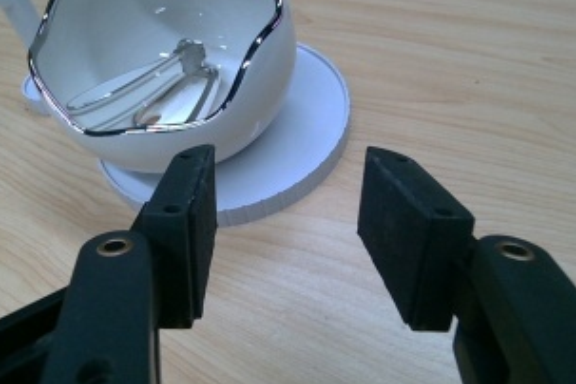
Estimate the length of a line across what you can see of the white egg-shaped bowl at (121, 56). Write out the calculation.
Actual size: about 13.1 cm
Opposite edges: (29, 59), (293, 51)
Size in the image = sqrt((293 - 29)^2 + (59 - 51)^2) = 264 px
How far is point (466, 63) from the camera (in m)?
0.288
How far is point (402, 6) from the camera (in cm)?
34.6
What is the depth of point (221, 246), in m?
0.221
